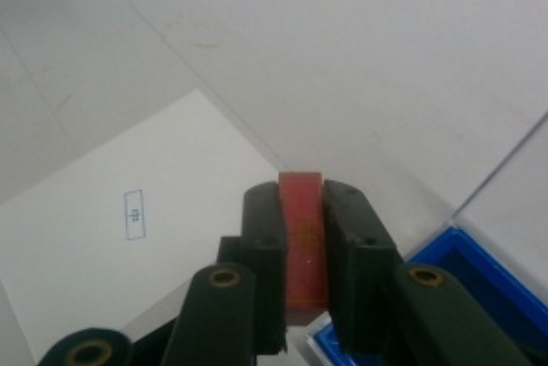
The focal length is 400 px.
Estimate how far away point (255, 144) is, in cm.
23.0
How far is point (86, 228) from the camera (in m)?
0.211
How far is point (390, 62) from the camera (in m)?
0.256
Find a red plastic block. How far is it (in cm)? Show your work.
Pixel: (299, 184)
Edge pixels: (300, 174), (307, 322)
Apparent size = √((307 − 300)² + (322 − 174)²) = 148 px
Real size ≈ 4.0 cm
Depth = focal length × real size / apparent size = 400 × 4.0 / 148 = 10.8 cm
